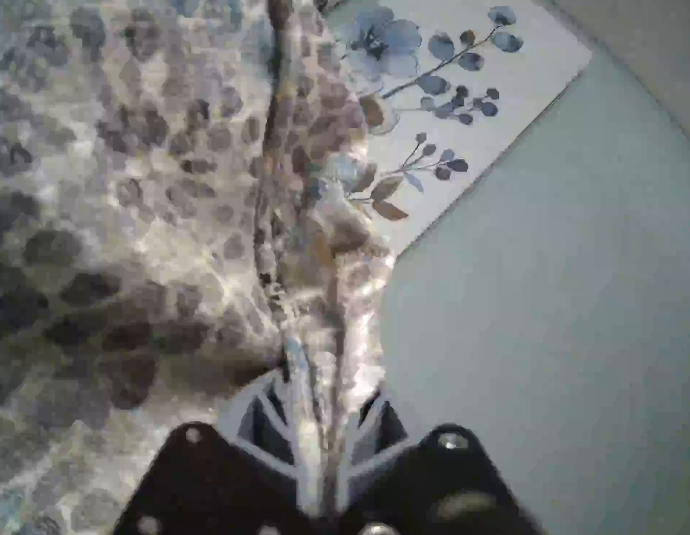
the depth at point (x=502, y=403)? The camera is 87.2 centimetres from point (x=502, y=403).
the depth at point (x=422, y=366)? The camera is 86.9 centimetres from point (x=422, y=366).
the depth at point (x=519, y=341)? The camera is 90.4 centimetres from point (x=519, y=341).
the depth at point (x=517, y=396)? The camera is 87.8 centimetres from point (x=517, y=396).
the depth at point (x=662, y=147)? The camera is 109.0 centimetres from point (x=662, y=147).
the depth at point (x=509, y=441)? The camera is 85.7 centimetres from point (x=509, y=441).
